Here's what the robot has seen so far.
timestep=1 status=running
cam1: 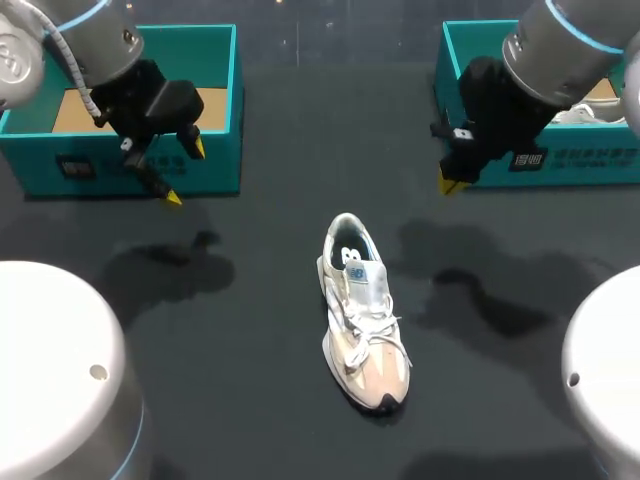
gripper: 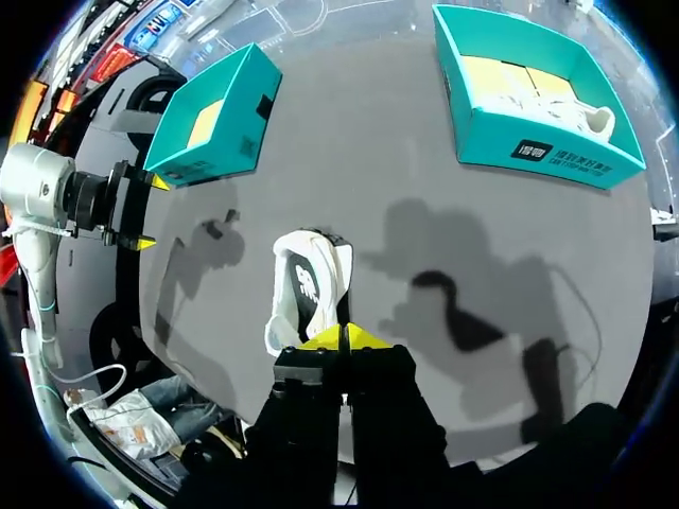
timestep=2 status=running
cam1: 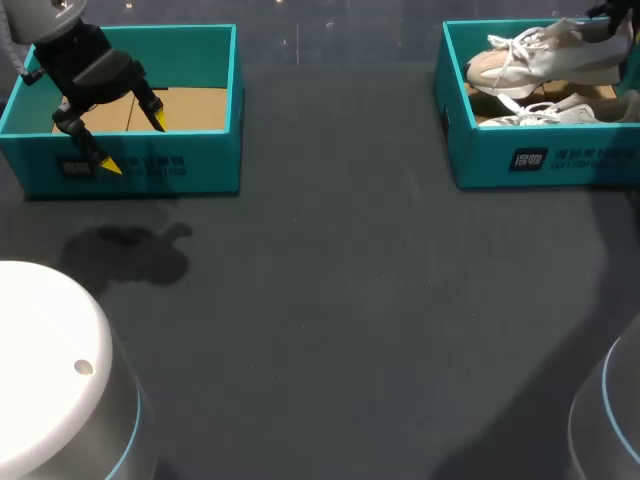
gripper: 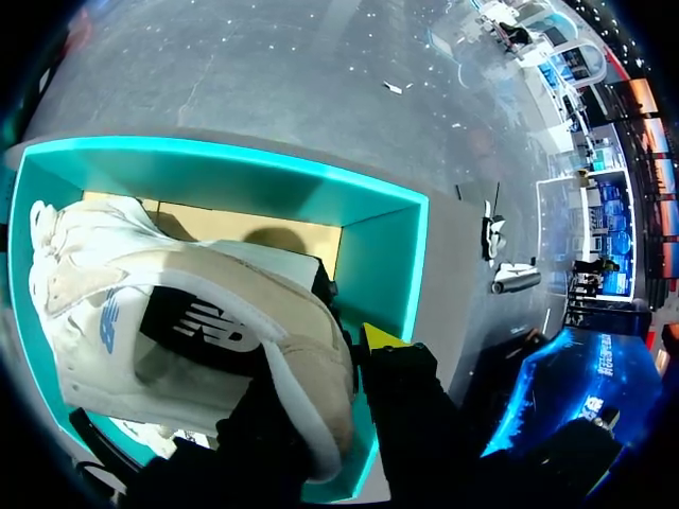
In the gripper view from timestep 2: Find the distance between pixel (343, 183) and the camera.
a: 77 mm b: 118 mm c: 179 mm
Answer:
b: 118 mm
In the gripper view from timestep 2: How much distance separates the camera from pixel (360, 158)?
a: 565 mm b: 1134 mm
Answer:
b: 1134 mm
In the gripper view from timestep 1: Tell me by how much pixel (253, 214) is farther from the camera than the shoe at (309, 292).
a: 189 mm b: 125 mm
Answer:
b: 125 mm
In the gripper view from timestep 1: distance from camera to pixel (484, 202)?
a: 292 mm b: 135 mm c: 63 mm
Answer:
a: 292 mm
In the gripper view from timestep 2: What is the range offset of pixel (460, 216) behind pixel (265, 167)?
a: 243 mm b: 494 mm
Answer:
a: 243 mm
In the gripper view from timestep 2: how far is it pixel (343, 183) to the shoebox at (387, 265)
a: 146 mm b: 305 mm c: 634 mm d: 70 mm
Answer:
d: 70 mm
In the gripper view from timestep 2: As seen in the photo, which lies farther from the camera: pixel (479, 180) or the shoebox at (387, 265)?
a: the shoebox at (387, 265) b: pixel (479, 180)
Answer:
b: pixel (479, 180)
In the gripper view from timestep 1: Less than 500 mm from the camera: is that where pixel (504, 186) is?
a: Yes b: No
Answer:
a: Yes
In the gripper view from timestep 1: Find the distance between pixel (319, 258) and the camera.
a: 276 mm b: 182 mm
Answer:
a: 276 mm
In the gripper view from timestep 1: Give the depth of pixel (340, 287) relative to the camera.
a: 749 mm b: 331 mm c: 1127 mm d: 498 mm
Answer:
b: 331 mm
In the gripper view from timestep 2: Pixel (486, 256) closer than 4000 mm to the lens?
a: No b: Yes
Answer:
b: Yes
